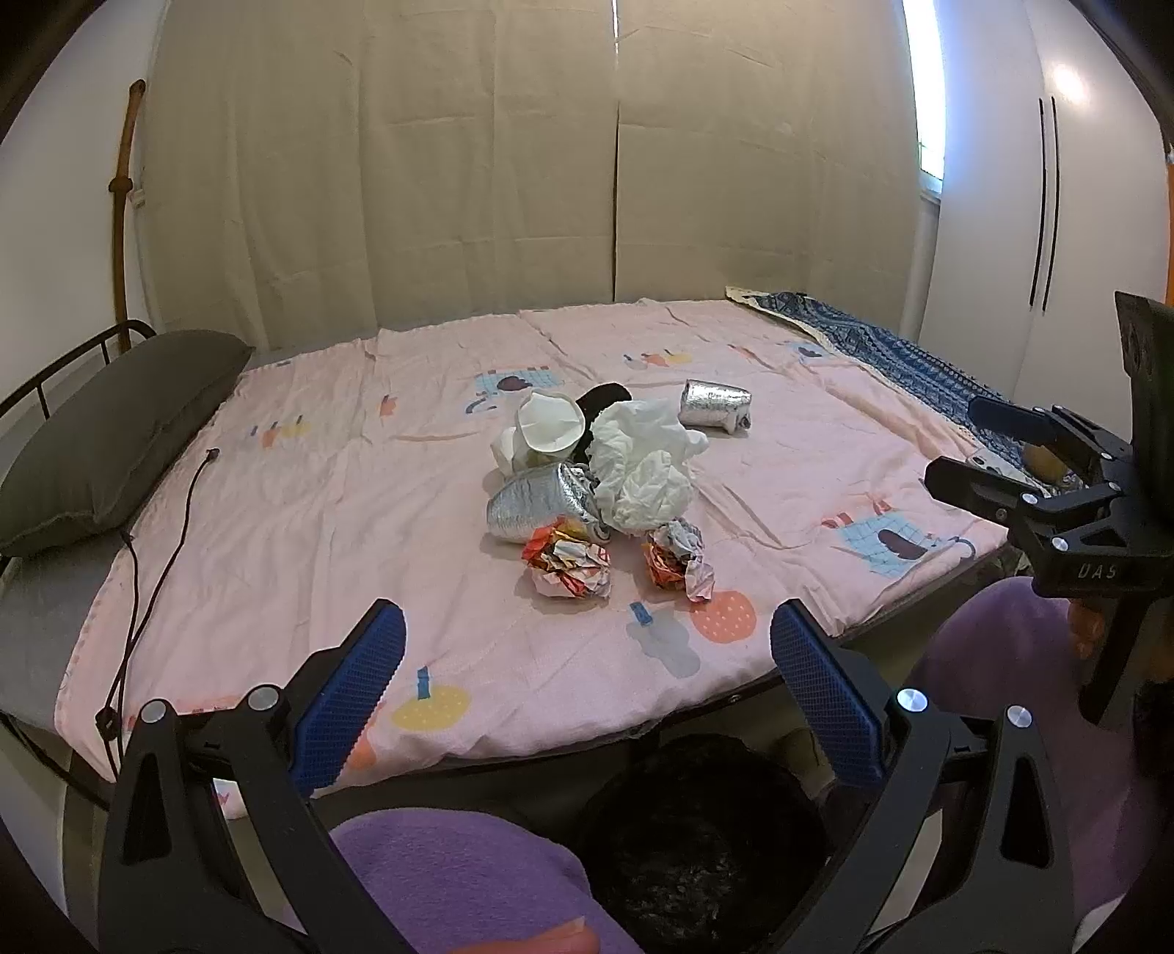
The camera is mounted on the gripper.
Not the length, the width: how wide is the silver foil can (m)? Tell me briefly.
The silver foil can: about 0.050 meters.
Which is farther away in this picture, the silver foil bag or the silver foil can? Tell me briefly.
The silver foil can, it's more distant.
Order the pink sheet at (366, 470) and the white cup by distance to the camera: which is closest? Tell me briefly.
the white cup
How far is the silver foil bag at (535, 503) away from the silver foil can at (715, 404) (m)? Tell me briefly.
approx 0.259 meters
